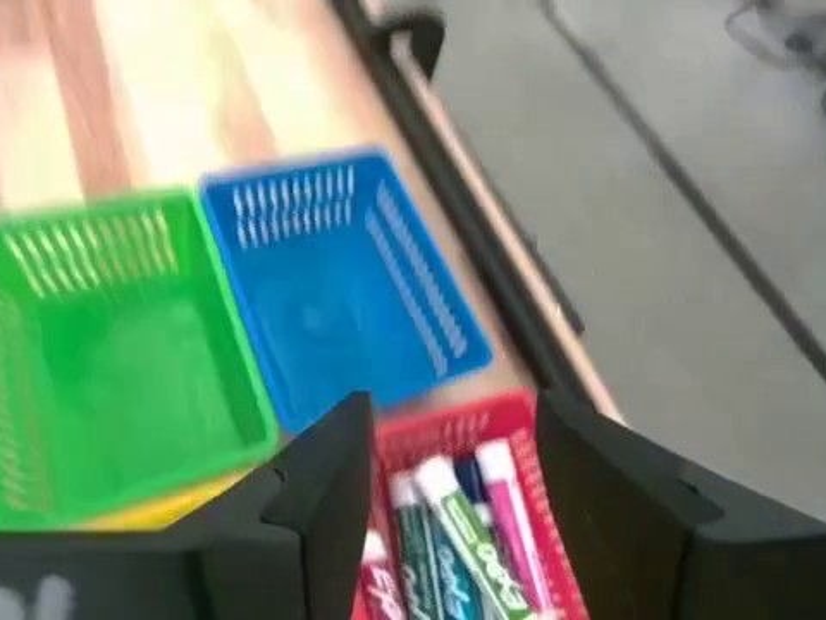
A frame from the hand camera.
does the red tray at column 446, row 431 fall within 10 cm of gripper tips no
